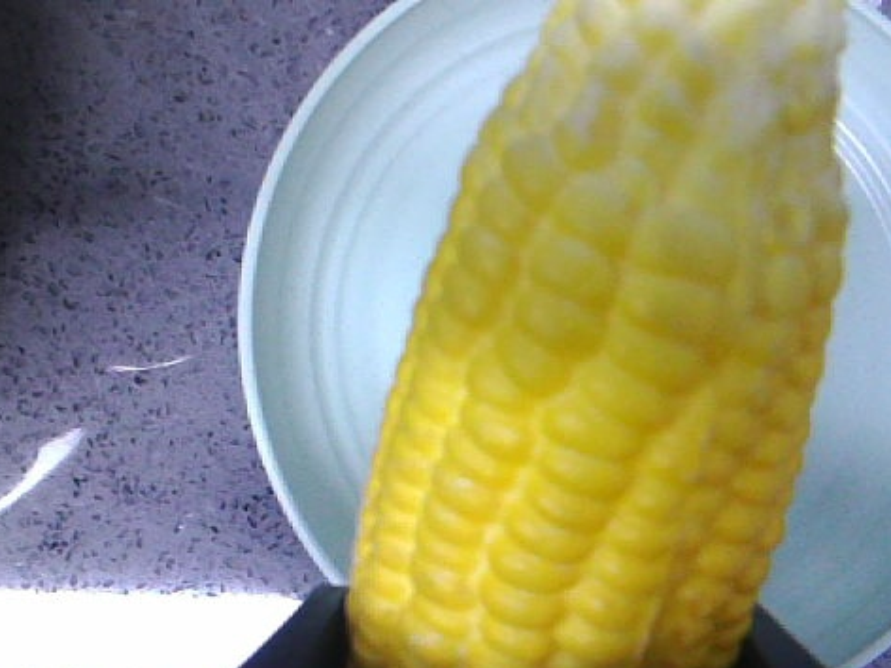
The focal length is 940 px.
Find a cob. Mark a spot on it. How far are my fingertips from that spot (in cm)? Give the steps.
Where the fingertips would meet: pixel (536, 660), depth: about 12.0 cm
Cob: pixel (591, 451), depth: about 8.6 cm
Ahead = object depth - fingertip depth = 8.6 - 12.0 = -3.4 cm
Right of the fingertips: about 0.5 cm
Down from the fingertips: about -2.8 cm
Distance = sqrt(ahead^2 + right^2 + down^2) = sqrt((-3.4)^2 + 0.5^2 + (-2.8)^2) = 4.4 cm
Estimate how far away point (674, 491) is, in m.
0.088
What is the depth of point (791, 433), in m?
0.092
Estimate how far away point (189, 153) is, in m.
0.249
